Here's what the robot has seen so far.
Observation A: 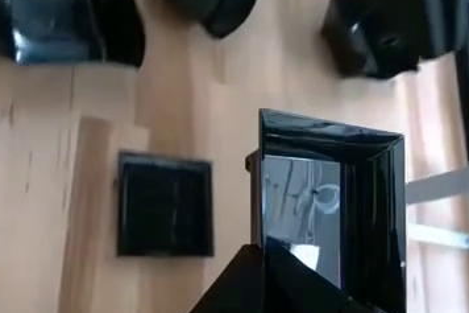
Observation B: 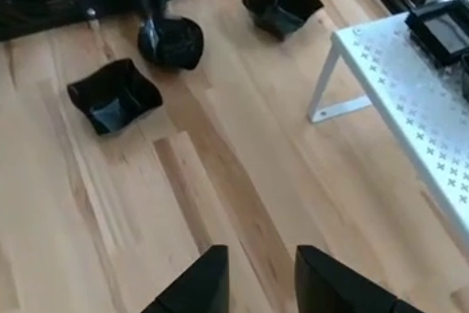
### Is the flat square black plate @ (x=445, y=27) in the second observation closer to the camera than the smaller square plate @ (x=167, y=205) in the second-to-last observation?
no

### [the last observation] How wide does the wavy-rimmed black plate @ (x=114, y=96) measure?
around 3.3 inches

